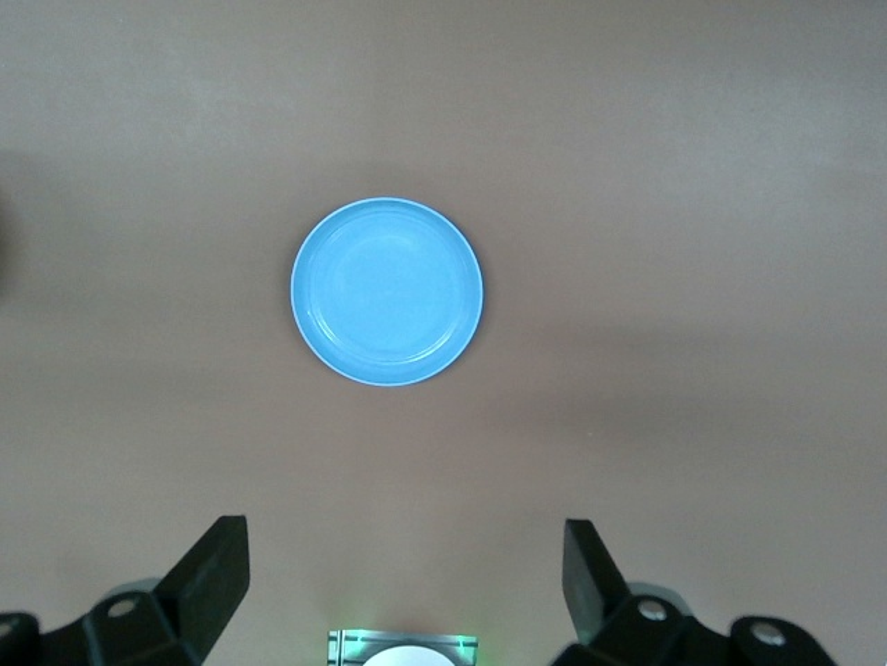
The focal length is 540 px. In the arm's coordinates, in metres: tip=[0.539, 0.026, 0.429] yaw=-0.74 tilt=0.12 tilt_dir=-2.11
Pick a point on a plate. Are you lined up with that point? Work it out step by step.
Plate: pixel (385, 294)
Going straight down, the gripper lands at: (422, 297)
Error right in the picture ≈ -0.039 m
Error up in the picture ≈ 0.003 m
Picture right, in the arm's axes = (cos(yaw), sin(yaw)) = (cos(-0.74), sin(-0.74)) = (0.738, -0.674)
Picture up, in the arm's axes = (-sin(yaw), cos(yaw)) = (0.674, 0.738)
Move = error right × picture right + error up × picture up = -0.039 × (0.738, -0.674) + 0.003 × (0.674, 0.738) = (-0.027, 0.029) m
Goal = tip + move = (0.539, 0.026) + (-0.027, 0.029) = (0.512, 0.055) m
Length of the move = √((-0.027)² + 0.029²) = 0.040 m
Lined up (within 0.02 m)? 0.040 ≥ 0.02, so no
